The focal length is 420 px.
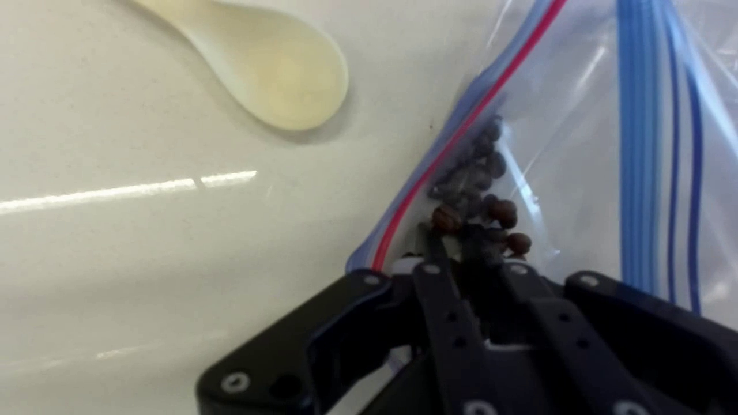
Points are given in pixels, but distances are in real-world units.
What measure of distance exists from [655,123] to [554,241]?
0.07 metres

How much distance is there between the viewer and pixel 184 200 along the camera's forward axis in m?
0.16

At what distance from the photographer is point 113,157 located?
149 millimetres

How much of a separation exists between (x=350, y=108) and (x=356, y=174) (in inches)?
1.00

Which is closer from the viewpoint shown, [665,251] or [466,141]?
[466,141]

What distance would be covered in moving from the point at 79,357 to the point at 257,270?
73 millimetres

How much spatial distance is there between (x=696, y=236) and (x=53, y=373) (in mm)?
280

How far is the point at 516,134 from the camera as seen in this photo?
17.4 centimetres

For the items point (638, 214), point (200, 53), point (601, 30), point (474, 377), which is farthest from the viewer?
point (638, 214)

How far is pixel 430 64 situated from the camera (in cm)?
16.3

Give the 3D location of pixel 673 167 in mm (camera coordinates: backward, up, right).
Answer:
(-189, 19, 134)

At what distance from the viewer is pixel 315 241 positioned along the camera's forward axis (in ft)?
0.55

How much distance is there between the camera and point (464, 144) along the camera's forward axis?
0.17 meters

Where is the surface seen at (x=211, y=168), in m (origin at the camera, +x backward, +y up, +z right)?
(-0.156, 0.015, -0.059)

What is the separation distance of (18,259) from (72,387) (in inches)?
2.07

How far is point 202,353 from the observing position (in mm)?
168

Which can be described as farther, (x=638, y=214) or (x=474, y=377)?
(x=638, y=214)

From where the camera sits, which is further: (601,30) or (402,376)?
(601,30)

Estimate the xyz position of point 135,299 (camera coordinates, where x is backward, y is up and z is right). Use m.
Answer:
(-0.160, -0.034, -0.089)

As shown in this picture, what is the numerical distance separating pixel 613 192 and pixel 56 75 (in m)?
0.22

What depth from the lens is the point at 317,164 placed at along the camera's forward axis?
16.3 centimetres

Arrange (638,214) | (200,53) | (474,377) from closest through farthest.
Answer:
(474,377)
(200,53)
(638,214)

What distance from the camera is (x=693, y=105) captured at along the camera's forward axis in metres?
0.18
